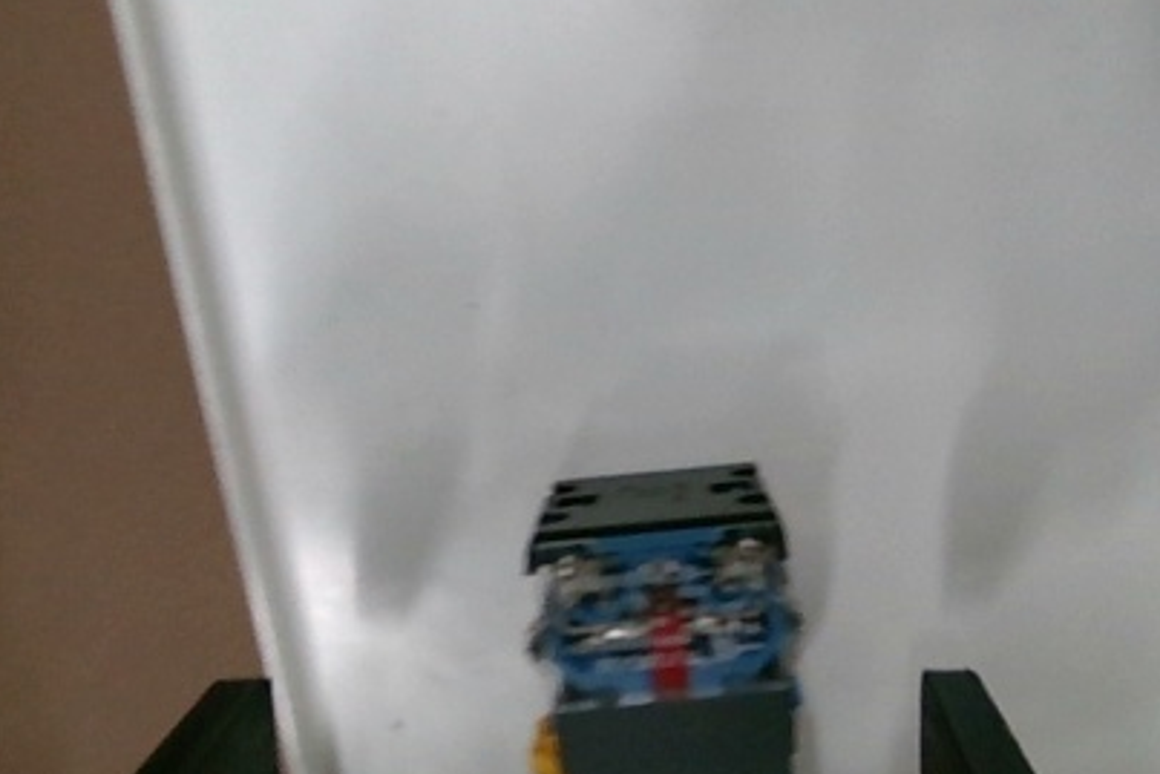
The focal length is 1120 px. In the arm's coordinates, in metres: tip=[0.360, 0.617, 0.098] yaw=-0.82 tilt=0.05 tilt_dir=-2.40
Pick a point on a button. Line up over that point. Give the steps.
Button: at (660, 651)
Where the gripper would land: (598, 697)
Gap right in the image ≈ 0.010 m
Gap up in the image ≈ 0.009 m
Image right, in the arm's axes = (cos(yaw), sin(yaw)) = (cos(-0.82), sin(-0.82)) = (0.682, -0.731)
Image up, in the arm's axes = (-sin(yaw), cos(yaw)) = (0.731, 0.682)
Move = gap right × image right + gap up × image up = 0.010 × (0.682, -0.731) + 0.009 × (0.731, 0.682) = (0.013, -0.001) m
Goal = tip + move = (0.360, 0.617) + (0.013, -0.001) = (0.373, 0.616) m
Length of the move = √(0.013² + (-0.001)²) = 0.013 m
Lined up before the move (within 0.02 m)? 0.013 < 0.02, so yes
